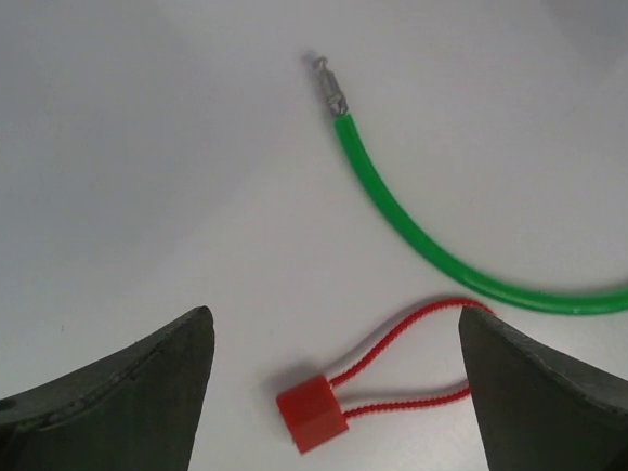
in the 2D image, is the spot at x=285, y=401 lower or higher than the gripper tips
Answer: Lower.
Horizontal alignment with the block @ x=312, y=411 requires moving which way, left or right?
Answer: left
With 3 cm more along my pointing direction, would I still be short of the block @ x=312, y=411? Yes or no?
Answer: No.
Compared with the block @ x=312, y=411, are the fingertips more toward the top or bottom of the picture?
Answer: Top.
